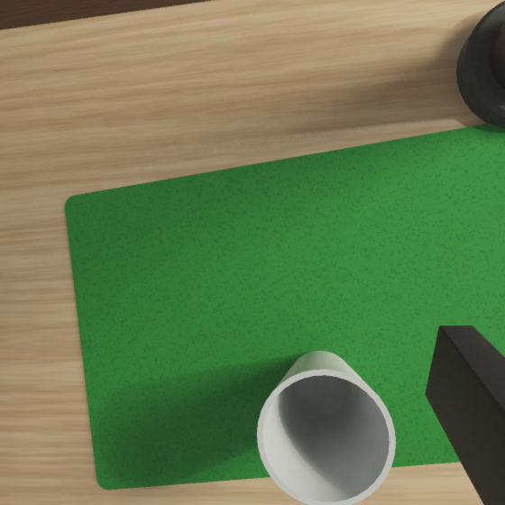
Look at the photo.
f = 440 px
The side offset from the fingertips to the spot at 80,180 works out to 13.2 centimetres to the left.
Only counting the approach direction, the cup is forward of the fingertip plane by 14.4 centimetres.
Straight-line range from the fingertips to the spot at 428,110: 29.7 centimetres.
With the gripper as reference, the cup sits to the right.
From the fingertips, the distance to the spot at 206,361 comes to 25.2 centimetres.
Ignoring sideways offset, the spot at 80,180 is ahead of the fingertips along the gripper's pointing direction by 27.4 centimetres.
